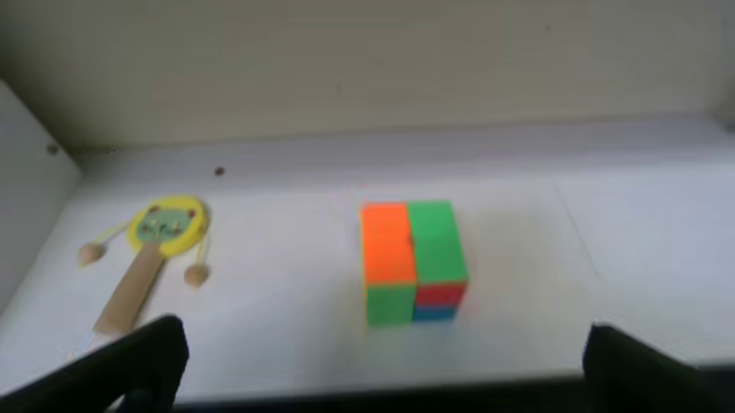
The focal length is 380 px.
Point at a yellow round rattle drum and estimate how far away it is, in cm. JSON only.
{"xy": [167, 228], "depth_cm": 26.2}
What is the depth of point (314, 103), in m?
0.307
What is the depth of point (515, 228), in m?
0.271
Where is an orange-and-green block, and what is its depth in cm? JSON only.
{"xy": [417, 277], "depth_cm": 18.7}
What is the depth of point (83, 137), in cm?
30.8
